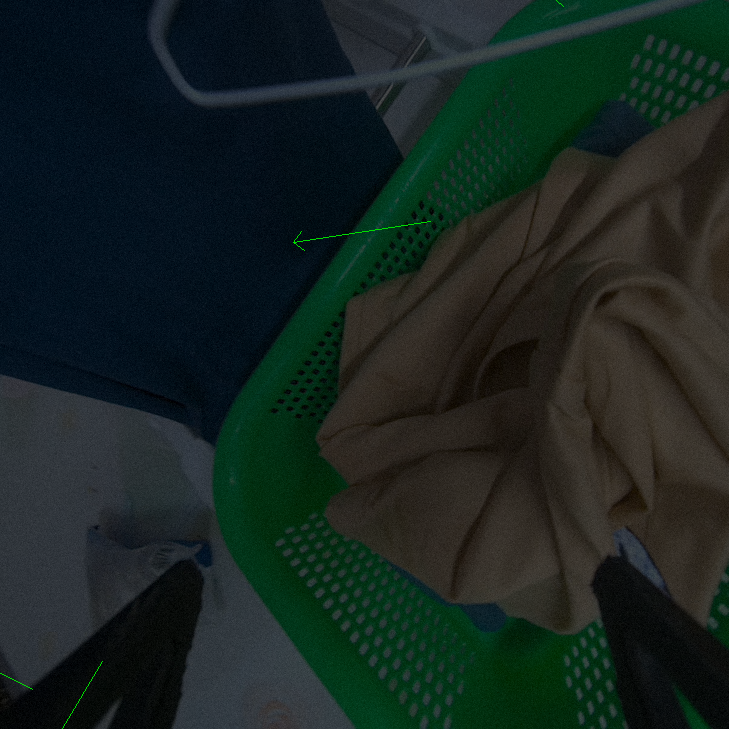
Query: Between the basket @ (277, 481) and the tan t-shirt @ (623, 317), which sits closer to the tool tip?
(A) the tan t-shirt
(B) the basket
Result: A
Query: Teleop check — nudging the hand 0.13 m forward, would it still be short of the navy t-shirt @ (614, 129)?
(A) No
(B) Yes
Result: B
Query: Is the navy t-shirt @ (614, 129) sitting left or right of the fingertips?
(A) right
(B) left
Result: A
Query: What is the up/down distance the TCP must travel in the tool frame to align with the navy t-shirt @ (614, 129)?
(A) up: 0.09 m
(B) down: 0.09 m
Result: A
